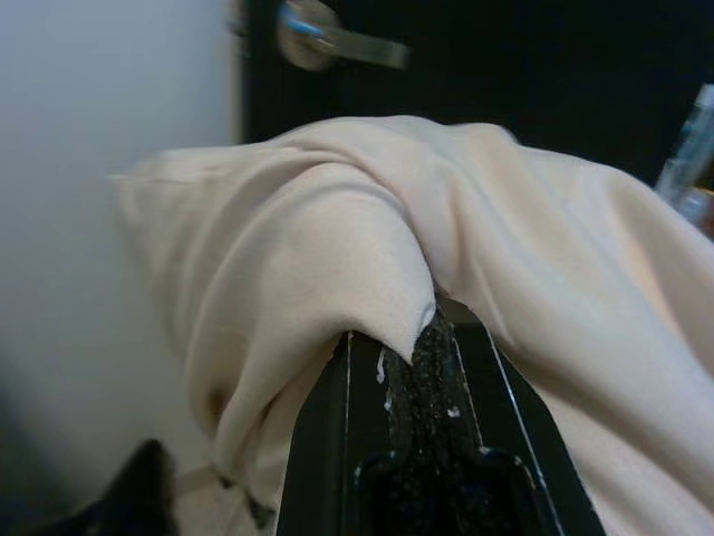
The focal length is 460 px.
**Measured from the camera, is the spot at (146,450) farther than the spot at (268,486)?**
Yes

**which of the spot at (627,254) and the pillow at (334,222) does the camera see from farther away**
The spot at (627,254)

**How far does the spot at (380,412) lie from the point of view of this shot?**
About 6.4cm

**Who's farther from the camera here, the spot at (436,178) or the spot at (153,477)?**
The spot at (153,477)

